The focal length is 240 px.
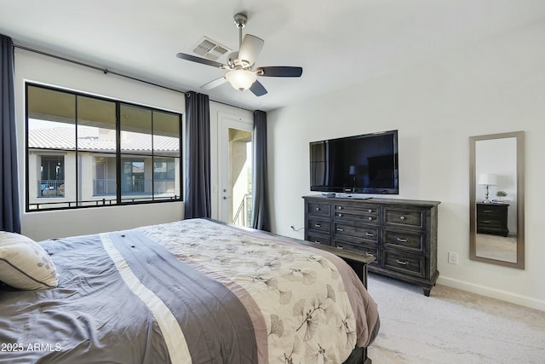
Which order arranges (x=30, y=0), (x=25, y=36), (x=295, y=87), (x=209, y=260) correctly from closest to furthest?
(x=209, y=260) < (x=30, y=0) < (x=25, y=36) < (x=295, y=87)

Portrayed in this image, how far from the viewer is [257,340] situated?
3.06 feet

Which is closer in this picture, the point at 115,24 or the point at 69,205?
the point at 115,24

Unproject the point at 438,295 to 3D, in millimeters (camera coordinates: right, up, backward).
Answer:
(1795, -1221, -2545)

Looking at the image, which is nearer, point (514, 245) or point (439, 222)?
point (514, 245)

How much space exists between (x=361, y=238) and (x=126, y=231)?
2.60 meters

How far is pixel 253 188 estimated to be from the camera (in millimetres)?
4723

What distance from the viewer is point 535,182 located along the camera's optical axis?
2.26 metres

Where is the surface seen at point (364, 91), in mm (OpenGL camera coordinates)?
(1334, 1316, -3441)

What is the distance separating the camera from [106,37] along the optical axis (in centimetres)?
235

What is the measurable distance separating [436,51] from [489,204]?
5.79ft

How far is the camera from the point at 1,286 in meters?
1.10

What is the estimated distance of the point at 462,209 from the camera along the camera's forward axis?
2660 mm

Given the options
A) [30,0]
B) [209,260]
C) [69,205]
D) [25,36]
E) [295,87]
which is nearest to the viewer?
[209,260]

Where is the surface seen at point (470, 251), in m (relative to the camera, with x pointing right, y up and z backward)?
(2.19, -0.77, -2.62)

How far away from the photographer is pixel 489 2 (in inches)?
76.7

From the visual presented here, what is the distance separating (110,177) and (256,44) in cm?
266

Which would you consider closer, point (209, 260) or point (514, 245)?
point (209, 260)

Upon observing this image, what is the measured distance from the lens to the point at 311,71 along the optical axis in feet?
10.1

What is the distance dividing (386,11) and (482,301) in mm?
2936

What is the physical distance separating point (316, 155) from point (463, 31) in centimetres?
212

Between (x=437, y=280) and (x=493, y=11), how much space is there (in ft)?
9.06

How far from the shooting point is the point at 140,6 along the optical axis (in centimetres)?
195
